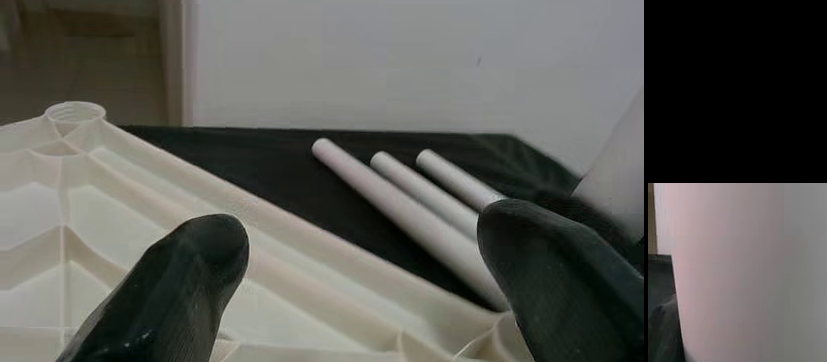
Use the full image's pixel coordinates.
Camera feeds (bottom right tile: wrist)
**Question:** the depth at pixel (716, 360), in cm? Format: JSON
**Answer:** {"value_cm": 6}

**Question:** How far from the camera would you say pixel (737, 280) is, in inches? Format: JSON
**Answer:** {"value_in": 2}

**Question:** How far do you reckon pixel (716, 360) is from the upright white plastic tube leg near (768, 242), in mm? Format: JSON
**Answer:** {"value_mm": 24}

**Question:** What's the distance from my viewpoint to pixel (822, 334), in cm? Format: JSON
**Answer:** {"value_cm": 6}

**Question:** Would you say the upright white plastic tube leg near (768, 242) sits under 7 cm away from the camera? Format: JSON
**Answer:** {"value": true}

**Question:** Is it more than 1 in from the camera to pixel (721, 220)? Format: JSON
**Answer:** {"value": true}

